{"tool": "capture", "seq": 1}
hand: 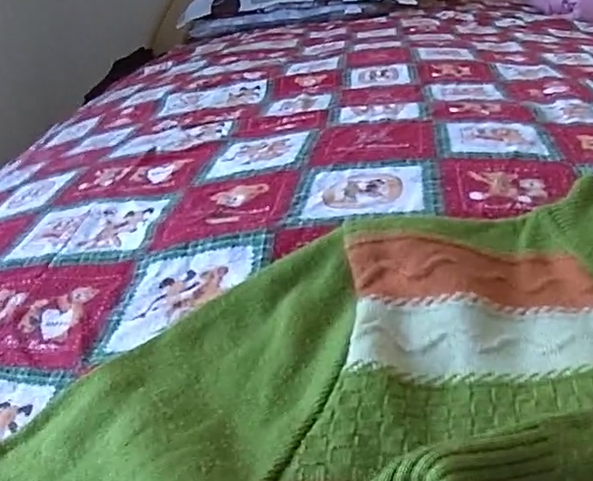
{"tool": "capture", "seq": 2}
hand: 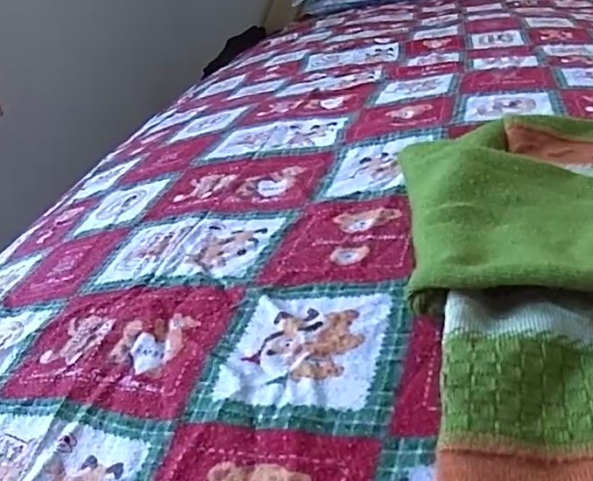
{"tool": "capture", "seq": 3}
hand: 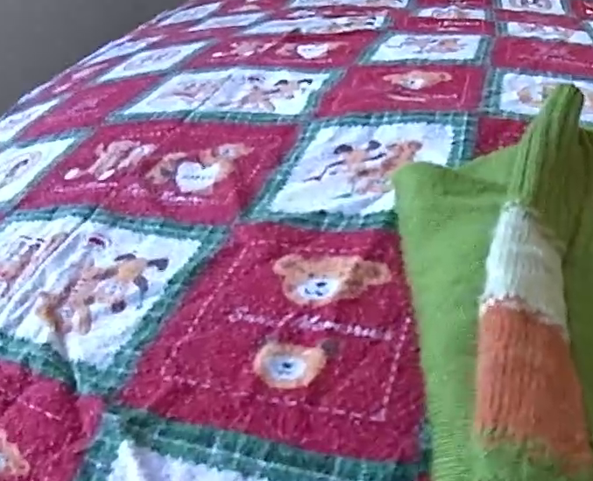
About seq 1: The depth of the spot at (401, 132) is 0.426 m.
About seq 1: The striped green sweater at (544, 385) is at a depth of 0.173 m.
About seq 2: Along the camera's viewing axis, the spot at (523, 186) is 0.268 m out.
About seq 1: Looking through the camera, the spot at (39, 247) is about 0.385 m away.
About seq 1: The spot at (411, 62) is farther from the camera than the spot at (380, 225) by 0.440 m.
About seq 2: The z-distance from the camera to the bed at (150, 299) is 0.312 m.
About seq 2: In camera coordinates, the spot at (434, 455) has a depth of 0.163 m.
